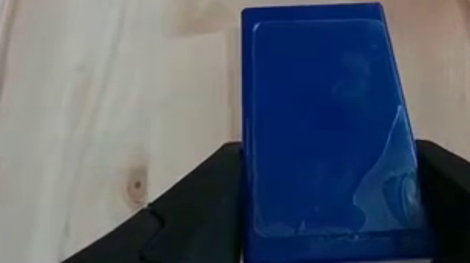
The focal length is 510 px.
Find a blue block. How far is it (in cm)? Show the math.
Position in the image: (333, 196)
Endpoints: (244, 147), (411, 140)
Apparent size = √((411 - 244)² + (147 - 140)²) = 167 px
Real size ≈ 3.3 cm
Depth = focal length × real size / apparent size = 510 × 3.3 / 167 = 10.1 cm
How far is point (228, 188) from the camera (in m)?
0.084
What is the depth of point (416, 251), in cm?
8.7
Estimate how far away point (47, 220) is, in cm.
19.0
